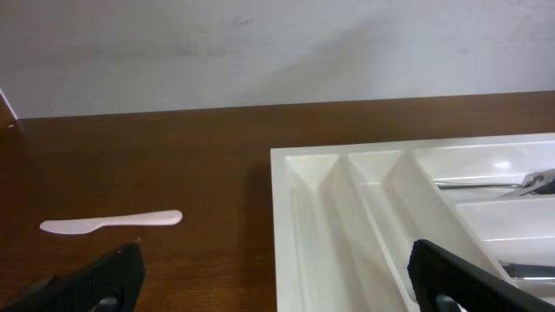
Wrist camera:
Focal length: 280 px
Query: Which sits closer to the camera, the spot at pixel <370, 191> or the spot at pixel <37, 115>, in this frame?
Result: spot at pixel <370, 191>
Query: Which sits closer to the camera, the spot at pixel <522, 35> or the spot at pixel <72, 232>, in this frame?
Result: spot at pixel <72, 232>
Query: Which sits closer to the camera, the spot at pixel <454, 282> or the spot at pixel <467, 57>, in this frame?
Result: spot at pixel <454, 282>
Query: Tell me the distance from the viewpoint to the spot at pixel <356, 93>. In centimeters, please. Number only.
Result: 61.3
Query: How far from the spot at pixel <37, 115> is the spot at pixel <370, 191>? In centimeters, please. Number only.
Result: 69.9
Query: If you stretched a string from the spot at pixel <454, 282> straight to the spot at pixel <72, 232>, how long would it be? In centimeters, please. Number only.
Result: 39.3
